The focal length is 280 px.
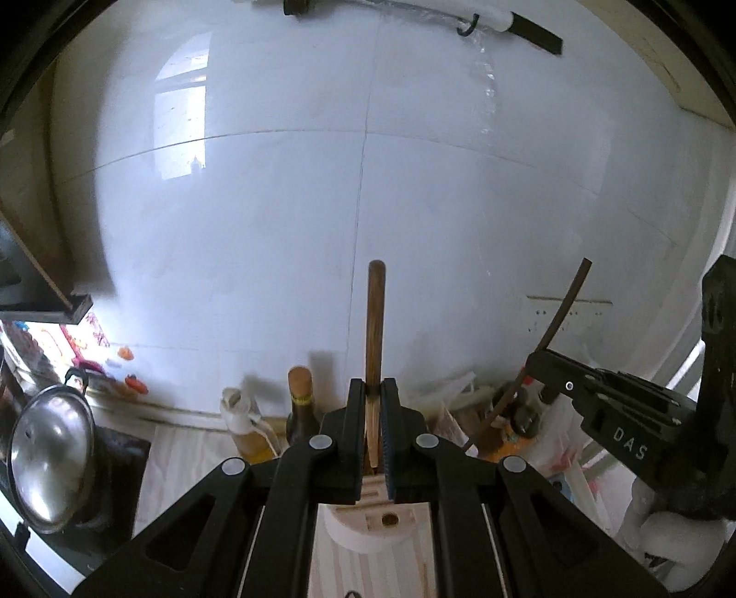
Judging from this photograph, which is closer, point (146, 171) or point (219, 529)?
point (219, 529)

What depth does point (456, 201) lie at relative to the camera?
0.958ft

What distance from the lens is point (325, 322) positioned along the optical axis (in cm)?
38.1

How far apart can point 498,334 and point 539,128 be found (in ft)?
1.054

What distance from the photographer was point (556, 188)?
283 mm

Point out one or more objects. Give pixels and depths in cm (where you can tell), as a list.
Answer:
- steel pot lid [51, 460]
- brown wooden utensil handle [375, 318]
- dark chopstick [559, 318]: 14.6 cm
- white tiled wall [322, 207]: 28.4 cm

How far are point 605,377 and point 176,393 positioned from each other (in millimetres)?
633

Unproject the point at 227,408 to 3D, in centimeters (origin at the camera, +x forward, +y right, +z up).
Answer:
(37.6, -22.0, -14.6)

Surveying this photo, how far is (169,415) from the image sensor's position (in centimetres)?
47.9

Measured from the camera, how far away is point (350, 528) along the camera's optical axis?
24.6 cm

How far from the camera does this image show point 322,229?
0.300 metres

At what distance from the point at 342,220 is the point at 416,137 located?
0.120m

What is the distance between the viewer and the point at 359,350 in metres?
0.420

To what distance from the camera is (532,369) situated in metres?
0.159

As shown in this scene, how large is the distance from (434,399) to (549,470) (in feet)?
1.215

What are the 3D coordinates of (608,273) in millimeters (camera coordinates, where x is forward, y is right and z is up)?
(382, 440, 73)

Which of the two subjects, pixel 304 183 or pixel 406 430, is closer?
pixel 406 430

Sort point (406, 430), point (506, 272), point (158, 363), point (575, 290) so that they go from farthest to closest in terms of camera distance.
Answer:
point (158, 363) > point (506, 272) > point (575, 290) > point (406, 430)
